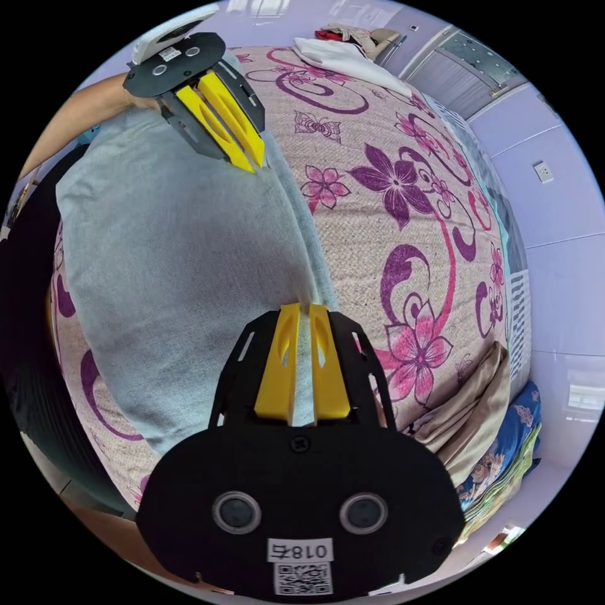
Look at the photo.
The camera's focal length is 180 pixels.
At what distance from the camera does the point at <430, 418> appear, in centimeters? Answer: 21.4
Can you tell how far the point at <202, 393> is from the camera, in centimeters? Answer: 15.7
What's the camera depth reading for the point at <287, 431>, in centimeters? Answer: 4.8
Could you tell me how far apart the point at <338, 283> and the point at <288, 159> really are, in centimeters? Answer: 17.6
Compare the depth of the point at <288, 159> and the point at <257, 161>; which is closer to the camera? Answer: point at <257, 161>
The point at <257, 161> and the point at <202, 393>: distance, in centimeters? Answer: 25.7
